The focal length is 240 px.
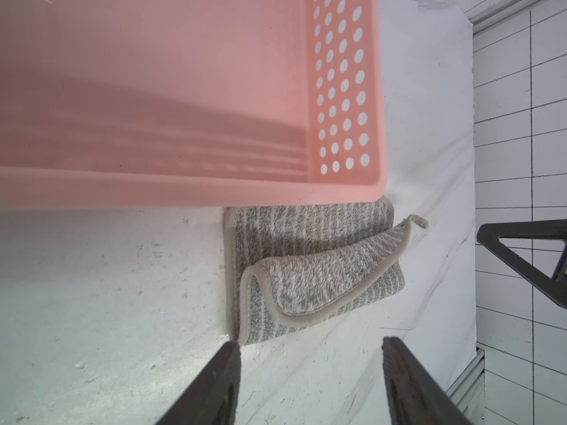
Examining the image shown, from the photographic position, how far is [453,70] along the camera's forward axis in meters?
0.439

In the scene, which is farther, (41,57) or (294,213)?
(294,213)

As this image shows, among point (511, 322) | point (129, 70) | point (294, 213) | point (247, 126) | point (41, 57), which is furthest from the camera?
point (511, 322)

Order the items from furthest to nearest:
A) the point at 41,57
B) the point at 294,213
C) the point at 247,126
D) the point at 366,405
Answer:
the point at 294,213 → the point at 247,126 → the point at 41,57 → the point at 366,405

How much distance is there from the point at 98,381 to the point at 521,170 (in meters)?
0.694

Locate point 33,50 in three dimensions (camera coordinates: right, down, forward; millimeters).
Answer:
(-125, -76, 129)

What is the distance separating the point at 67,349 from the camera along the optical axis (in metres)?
0.138

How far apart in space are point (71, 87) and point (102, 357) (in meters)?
0.142

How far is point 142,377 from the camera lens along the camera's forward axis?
0.158 metres

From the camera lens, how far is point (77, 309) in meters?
0.140

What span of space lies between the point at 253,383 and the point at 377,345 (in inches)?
7.01

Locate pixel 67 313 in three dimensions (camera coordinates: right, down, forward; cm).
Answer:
(-11.6, 5.1, 13.8)

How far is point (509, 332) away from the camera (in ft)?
1.586

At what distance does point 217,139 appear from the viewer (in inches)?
7.15

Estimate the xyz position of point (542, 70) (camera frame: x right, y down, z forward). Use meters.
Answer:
(0.498, -0.257, 0.420)

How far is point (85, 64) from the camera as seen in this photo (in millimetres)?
140

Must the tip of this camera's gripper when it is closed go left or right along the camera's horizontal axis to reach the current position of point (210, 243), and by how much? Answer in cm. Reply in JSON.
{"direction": "left", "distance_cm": 6.0}

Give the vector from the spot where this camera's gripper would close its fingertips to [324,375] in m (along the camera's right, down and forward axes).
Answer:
(0.036, 0.110, 0.152)

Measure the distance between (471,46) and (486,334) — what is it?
61.2 cm

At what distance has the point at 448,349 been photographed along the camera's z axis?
430 mm

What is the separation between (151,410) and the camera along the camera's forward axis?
16.0cm

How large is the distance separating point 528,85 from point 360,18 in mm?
514

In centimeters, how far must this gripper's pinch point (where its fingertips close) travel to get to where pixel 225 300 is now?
10.5

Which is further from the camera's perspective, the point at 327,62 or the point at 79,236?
the point at 327,62

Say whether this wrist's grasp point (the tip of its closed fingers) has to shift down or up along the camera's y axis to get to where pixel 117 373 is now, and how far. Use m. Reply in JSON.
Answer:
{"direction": "down", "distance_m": 0.039}

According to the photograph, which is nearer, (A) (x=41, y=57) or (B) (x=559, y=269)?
(A) (x=41, y=57)

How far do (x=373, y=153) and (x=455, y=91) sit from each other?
0.430 meters
